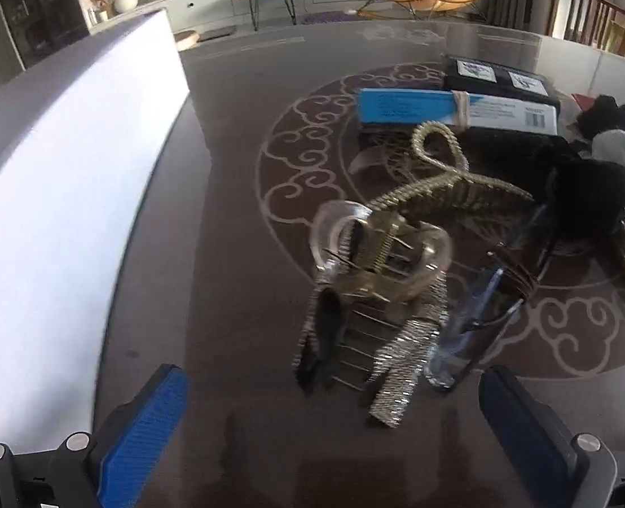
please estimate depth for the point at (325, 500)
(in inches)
Estimated at 4.5 inches.

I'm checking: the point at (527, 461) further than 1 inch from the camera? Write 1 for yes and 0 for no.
1

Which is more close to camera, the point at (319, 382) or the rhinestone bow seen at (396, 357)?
That would be the rhinestone bow seen at (396, 357).

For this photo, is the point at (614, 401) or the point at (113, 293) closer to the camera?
The nearer one is the point at (614, 401).

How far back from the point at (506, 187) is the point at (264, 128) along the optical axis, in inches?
The point at (264, 128) sits 3.7 inches further back.

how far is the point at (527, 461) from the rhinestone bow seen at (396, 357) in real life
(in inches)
About 2.5 inches, straight-line.

